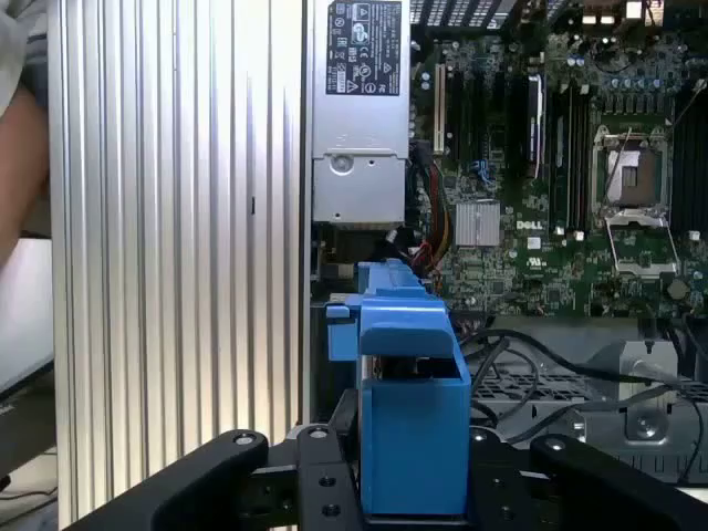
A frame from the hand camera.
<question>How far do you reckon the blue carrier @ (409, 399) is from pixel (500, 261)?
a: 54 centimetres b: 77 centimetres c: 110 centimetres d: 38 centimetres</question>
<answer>d</answer>
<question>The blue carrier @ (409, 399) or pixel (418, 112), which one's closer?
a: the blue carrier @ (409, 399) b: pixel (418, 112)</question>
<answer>a</answer>
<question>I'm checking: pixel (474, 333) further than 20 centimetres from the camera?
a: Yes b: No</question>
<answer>a</answer>
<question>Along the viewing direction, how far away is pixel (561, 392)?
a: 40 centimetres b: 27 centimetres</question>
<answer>a</answer>
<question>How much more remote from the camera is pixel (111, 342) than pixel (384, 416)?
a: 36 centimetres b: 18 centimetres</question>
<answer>a</answer>
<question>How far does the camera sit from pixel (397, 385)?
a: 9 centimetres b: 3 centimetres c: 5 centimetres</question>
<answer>a</answer>
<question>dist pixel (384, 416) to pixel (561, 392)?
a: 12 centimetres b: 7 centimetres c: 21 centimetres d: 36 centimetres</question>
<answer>d</answer>
